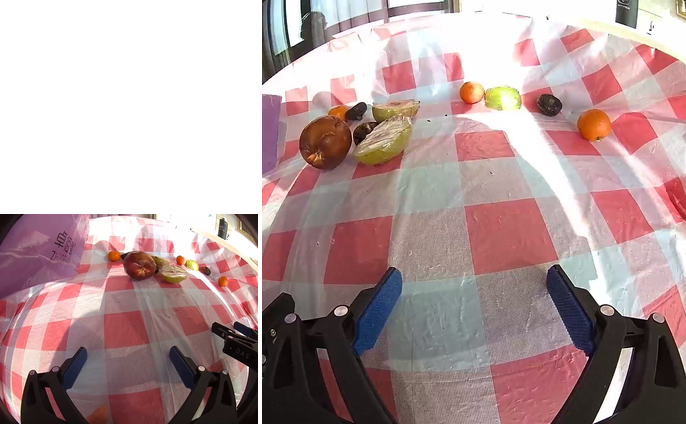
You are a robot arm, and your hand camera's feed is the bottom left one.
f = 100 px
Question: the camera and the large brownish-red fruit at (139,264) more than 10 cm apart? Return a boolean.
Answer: true

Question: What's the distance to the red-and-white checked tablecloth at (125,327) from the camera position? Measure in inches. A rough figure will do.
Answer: ~5 in

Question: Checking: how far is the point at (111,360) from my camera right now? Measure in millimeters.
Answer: ~108 mm

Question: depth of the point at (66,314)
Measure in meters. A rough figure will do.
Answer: ~0.15 m

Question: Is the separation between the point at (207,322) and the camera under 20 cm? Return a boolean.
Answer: true

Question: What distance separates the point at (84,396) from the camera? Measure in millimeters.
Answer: ~80 mm

